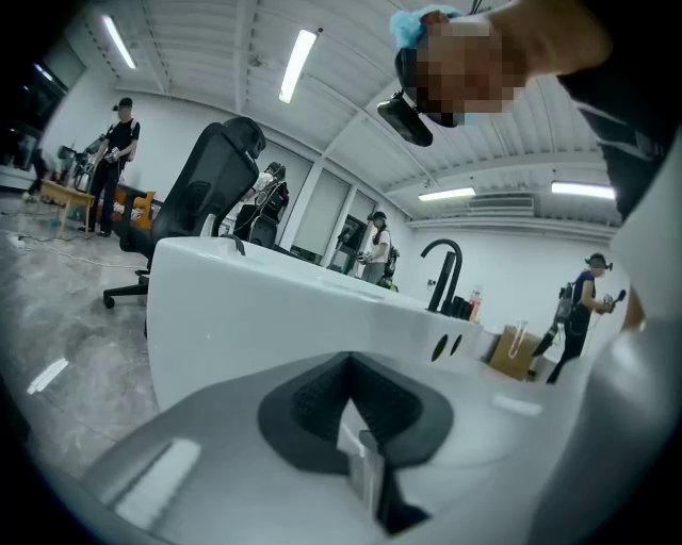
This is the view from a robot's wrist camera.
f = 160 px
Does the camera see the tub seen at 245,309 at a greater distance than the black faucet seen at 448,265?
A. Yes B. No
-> B
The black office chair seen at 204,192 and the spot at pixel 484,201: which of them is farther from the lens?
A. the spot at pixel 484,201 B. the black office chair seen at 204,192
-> A
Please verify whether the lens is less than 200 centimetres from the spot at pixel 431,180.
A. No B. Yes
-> A
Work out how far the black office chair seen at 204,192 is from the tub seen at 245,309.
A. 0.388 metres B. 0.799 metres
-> B
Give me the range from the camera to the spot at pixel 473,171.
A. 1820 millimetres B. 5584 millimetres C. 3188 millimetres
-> A
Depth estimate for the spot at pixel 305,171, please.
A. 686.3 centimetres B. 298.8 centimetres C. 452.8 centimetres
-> B
